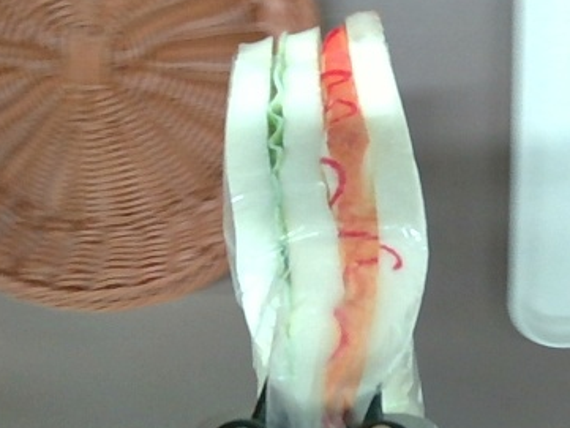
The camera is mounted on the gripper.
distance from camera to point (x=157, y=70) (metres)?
0.385 metres
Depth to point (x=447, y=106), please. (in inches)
14.6 inches
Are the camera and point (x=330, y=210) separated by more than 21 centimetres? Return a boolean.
false
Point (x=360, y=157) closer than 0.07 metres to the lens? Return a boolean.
false
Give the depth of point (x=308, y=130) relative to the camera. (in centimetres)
16.3 centimetres
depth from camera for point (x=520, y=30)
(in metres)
0.346 metres
